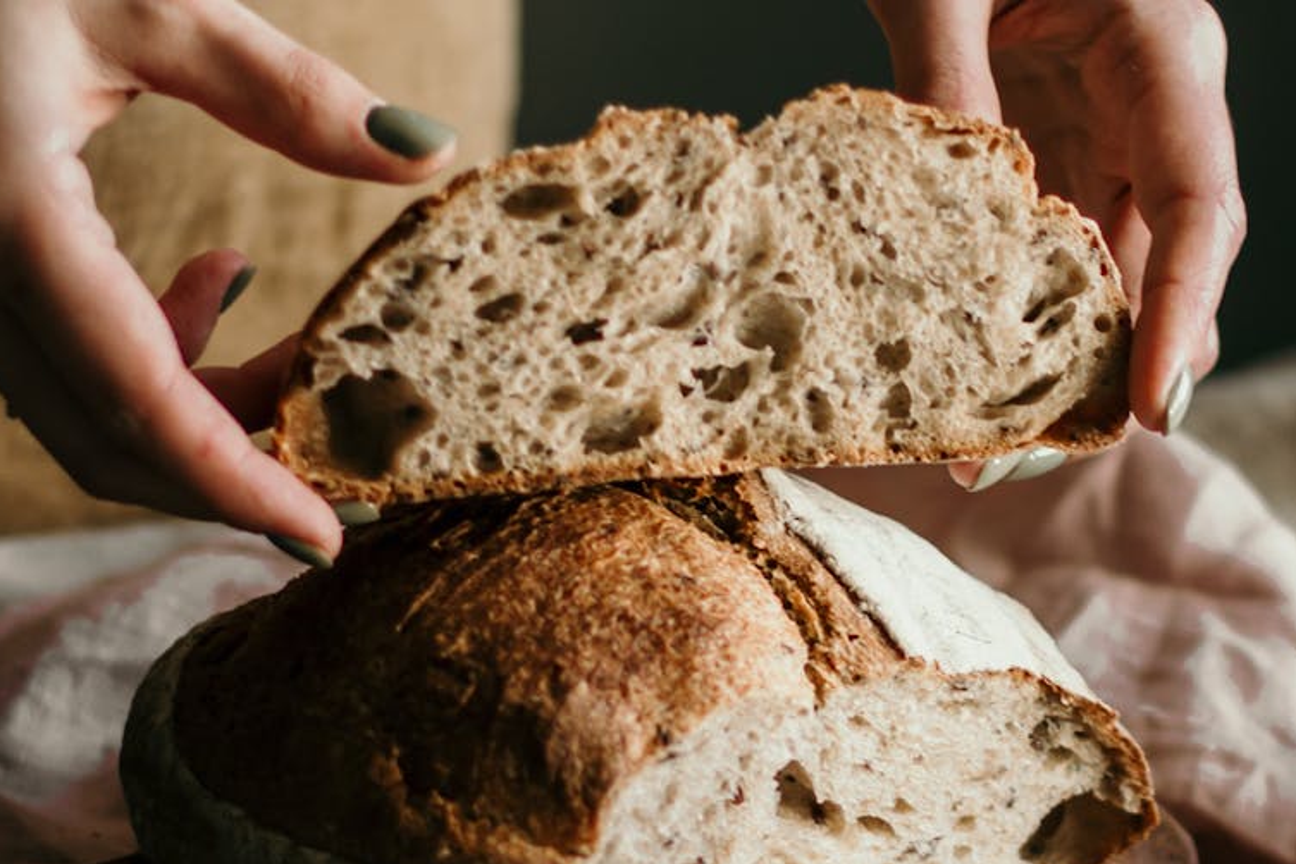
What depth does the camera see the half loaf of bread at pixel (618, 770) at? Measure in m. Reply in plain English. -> Roughly 0.571 meters.
